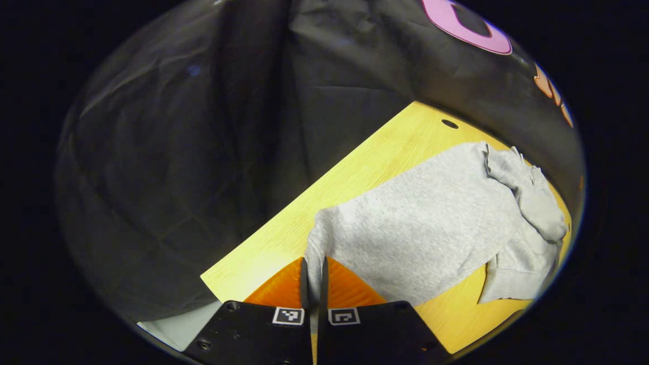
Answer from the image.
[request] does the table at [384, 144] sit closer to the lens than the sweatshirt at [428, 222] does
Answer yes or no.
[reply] no
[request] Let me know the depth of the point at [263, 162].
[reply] 54.1 cm
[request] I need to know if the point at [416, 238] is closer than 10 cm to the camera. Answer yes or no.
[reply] no
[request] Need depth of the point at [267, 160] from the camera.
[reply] 55.8 cm
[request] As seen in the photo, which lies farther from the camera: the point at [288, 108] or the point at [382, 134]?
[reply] the point at [288, 108]
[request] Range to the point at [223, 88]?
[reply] 28.3 cm
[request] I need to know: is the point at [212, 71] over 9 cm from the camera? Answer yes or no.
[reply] yes
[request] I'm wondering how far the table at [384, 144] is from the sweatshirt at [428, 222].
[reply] 17.9 cm
